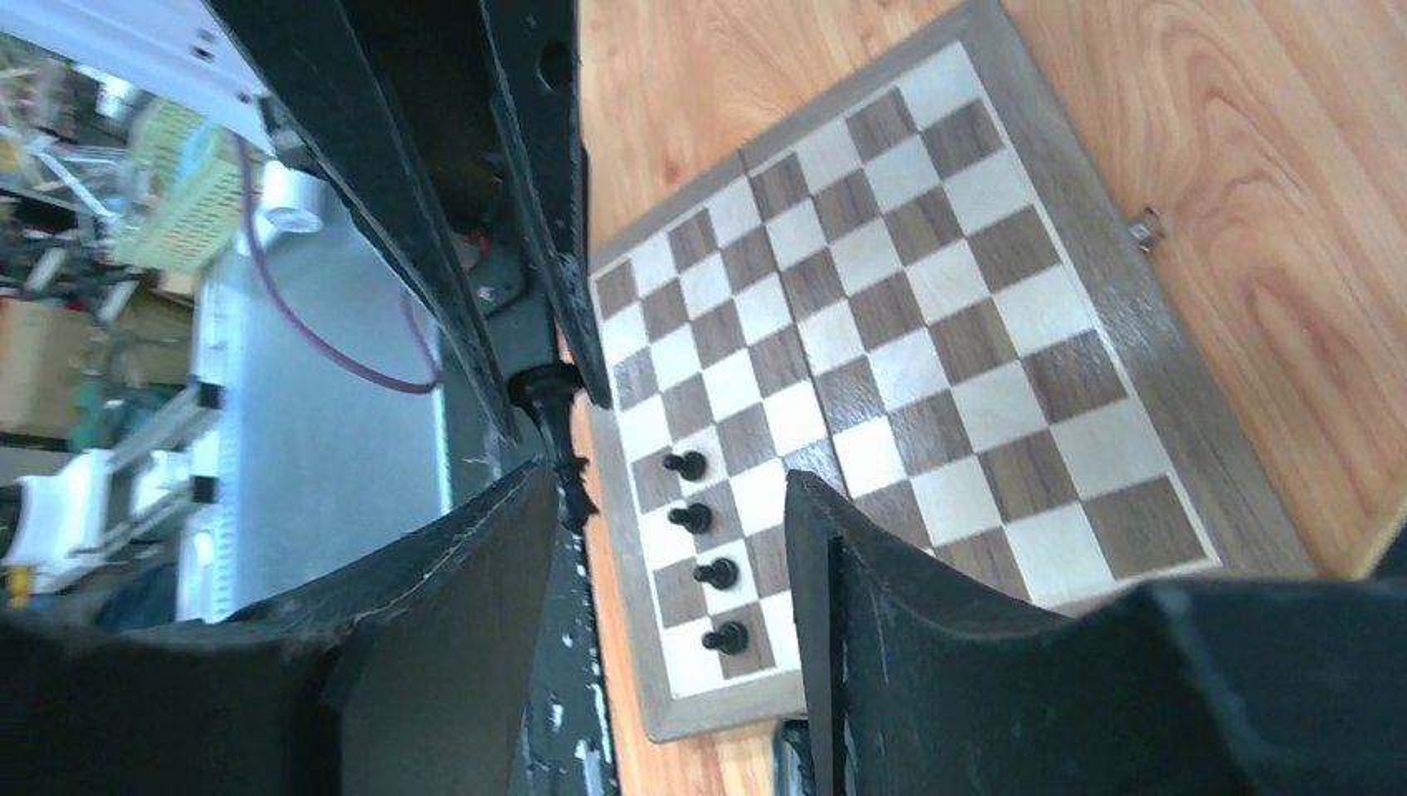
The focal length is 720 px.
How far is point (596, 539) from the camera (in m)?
0.438
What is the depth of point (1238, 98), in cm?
28.6
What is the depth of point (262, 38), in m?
0.118
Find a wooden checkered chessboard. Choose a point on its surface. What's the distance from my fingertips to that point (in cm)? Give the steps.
Where the fingertips would meet: pixel (667, 480), depth ≈ 14.9 cm
Wooden checkered chessboard: pixel (856, 335), depth ≈ 33.6 cm
Ahead = object depth - fingertip depth = 33.6 - 14.9 = 18.7 cm
Right of the fingertips ≈ 8.1 cm
Down from the fingertips ≈ -4.5 cm
Straight-line distance = √(ahead² + right² + down²) = √(18.7² + 8.1² + (-4.5)²) = 20.9 cm
